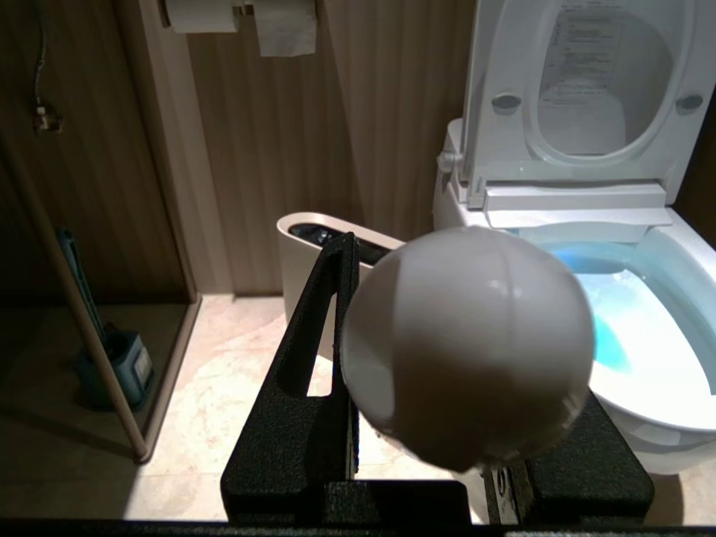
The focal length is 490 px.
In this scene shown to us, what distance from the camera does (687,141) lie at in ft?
2.573

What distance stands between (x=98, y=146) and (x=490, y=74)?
2.597 ft

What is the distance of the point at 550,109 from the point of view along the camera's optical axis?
32.25 inches

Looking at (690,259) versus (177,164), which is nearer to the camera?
(690,259)

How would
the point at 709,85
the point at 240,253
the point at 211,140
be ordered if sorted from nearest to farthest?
the point at 709,85 → the point at 211,140 → the point at 240,253

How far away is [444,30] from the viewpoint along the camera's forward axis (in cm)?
90.6

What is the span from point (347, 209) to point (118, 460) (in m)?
0.696

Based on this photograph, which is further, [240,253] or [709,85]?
[240,253]

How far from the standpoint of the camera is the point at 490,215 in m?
0.802

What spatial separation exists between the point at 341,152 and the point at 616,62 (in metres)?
0.538

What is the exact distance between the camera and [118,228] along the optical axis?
1.131 meters

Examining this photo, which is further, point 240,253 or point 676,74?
point 240,253

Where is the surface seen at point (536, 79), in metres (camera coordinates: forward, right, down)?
(0.714, 0.266, -0.282)

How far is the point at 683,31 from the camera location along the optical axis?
69.6 centimetres

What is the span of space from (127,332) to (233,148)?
1.431 feet

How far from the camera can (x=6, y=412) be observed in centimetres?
98.5

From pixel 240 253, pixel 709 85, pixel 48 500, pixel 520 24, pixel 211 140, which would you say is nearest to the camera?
pixel 520 24

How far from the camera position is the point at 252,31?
0.887 m

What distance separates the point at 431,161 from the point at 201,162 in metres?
0.501

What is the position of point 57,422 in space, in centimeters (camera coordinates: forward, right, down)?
(96.7, -60.2, 30.9)

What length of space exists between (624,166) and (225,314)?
0.923m

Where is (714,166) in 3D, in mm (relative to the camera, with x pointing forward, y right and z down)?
(1024, 770, -220)

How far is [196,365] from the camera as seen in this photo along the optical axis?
3.545 feet
